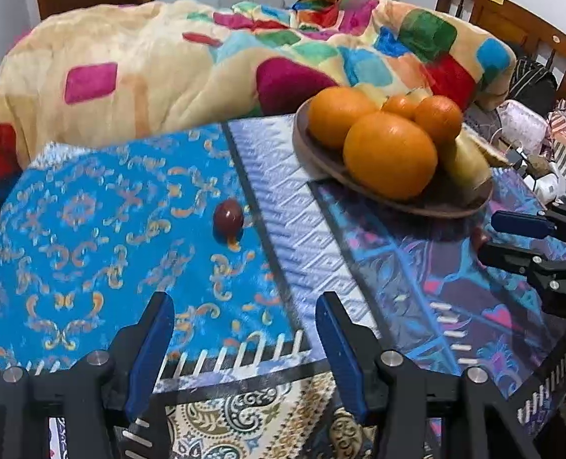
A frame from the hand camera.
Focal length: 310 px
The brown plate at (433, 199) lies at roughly 225 mm from the camera.
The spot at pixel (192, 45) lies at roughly 453 mm from the camera.
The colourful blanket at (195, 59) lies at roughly 436 mm from the camera.
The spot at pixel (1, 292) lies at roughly 138 mm from the camera.
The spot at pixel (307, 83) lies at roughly 422 mm from the camera.
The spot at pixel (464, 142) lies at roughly 203 mm from the camera.
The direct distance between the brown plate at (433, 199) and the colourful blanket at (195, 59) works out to 423 mm.
